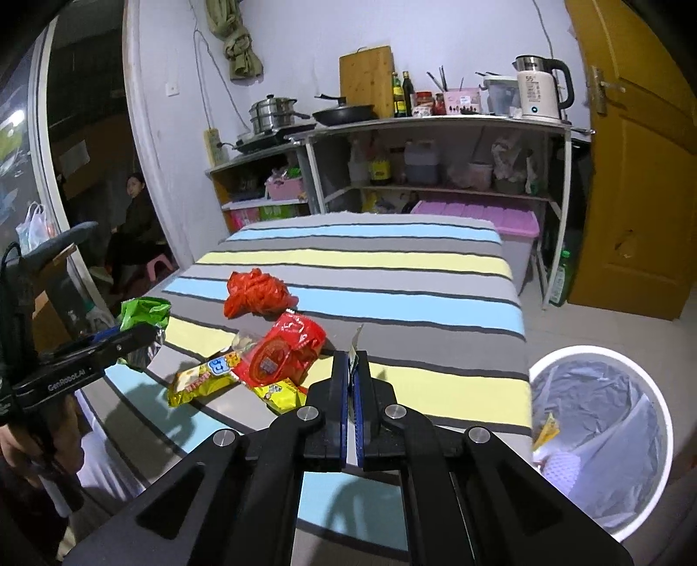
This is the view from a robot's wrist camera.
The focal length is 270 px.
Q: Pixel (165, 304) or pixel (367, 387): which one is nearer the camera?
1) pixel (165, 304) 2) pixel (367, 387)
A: 2)
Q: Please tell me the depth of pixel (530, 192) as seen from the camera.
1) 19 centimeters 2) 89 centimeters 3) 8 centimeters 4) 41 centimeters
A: 2)
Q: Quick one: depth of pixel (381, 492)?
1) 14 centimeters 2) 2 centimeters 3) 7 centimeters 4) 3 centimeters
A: 1)
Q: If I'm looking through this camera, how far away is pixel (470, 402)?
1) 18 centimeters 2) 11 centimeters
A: 1)
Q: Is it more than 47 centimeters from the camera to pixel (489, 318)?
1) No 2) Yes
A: 1)
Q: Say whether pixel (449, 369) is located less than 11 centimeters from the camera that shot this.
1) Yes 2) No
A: 2)
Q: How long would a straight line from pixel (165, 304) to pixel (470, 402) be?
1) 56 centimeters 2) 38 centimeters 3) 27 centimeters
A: 3)
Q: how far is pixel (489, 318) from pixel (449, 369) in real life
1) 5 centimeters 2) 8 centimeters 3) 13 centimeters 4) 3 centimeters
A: 2)
